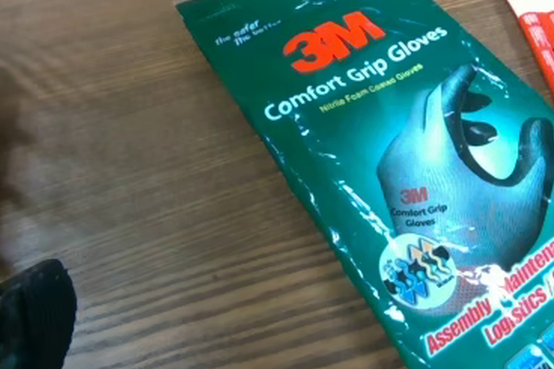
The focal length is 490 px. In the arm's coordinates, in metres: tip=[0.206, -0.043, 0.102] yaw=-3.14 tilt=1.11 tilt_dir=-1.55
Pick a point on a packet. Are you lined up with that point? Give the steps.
Packet: pixel (465, 201)
Spot straight below the gripper: below the image
Gap right in the image ≈ 0.059 m
Gap up in the image ≈ 0.070 m
Image right, in the arm's axes = (cos(yaw), sin(yaw)) = (cos(-3.14), sin(-3.14)) = (-1.000, -0.002)
Image up, in the arm's axes = (-sin(yaw), cos(yaw)) = (0.002, -1.000)
Move = gap right * image right + gap up * image up = 0.059 * (-1.000, -0.002) + 0.070 * (0.002, -1.000) = (-0.059, -0.070) m
Goal = tip + move = (0.206, -0.043) + (-0.059, -0.070) = (0.147, -0.113) m
Length of the move = sqrt((-0.059)^2 + (-0.070)^2) = 0.092 m
Lined up (within 0.02 m)? 0.092 >= 0.02, so no
